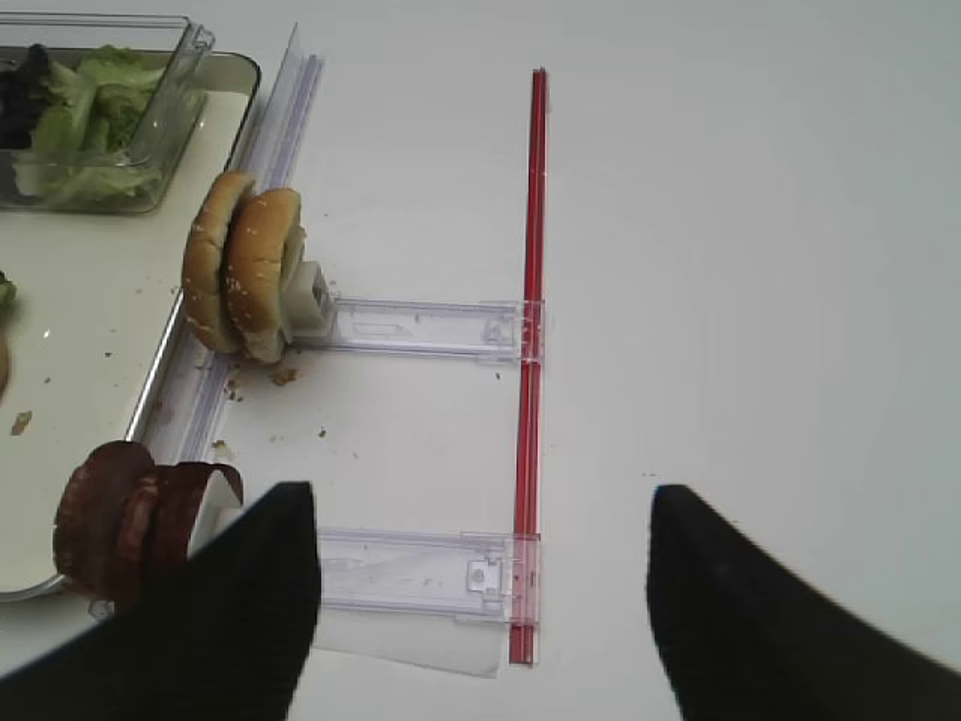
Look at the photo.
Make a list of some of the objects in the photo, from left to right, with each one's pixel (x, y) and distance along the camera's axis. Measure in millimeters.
green lettuce: [8, 290], 391 mm
green lettuce: [62, 126], 439 mm
green lettuce: [86, 184], 428 mm
dark brown bun: [89, 518], 267 mm
metal tray: [93, 328], 399 mm
green lettuce: [96, 138], 453 mm
green lettuce: [105, 65], 481 mm
green lettuce: [122, 108], 466 mm
clear plastic container: [134, 176], 427 mm
dark brown bun: [182, 487], 293 mm
dark brown bun: [207, 317], 331 mm
dark brown bun: [265, 248], 320 mm
clear plastic dispenser rail: [271, 158], 476 mm
clear plastic dispenser rail: [458, 576], 327 mm
clear plastic dispenser rail: [494, 332], 402 mm
red strip: [529, 439], 365 mm

